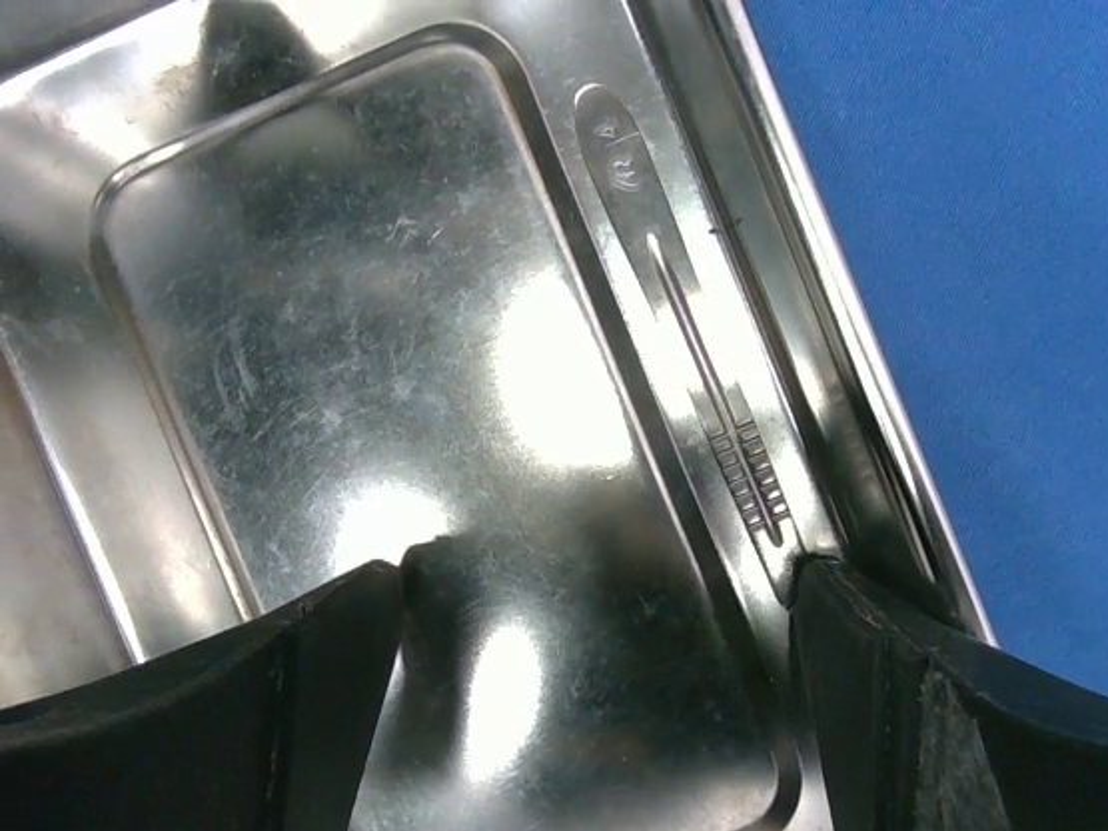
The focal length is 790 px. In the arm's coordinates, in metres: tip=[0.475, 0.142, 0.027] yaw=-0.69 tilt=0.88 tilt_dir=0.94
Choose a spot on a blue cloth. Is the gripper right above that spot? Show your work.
Blue cloth: at (1049, 174)
Where the gripper would land: (598, 574)
Error right in the image ≈ 0.085 m
Error up in the image ≈ 0.075 m
Image right, in the arm's axes = (cos(yaw), sin(yaw)) = (cos(-0.69), sin(-0.69)) = (0.771, -0.637)
Image up, in the arm's axes = (-sin(yaw), cos(yaw)) = (0.637, 0.771)
Move = error right * image right + error up * image up = 0.085 * (0.771, -0.637) + 0.075 * (0.637, 0.771) = (0.113, 0.004) m
Goal = tip + move = (0.475, 0.142) + (0.113, 0.004) = (0.588, 0.146) m
Distance to move = sqrt(0.113^2 + 0.004^2) = 0.113 m
Lined up (within 0.02 m)? 0.113 >= 0.02, so no
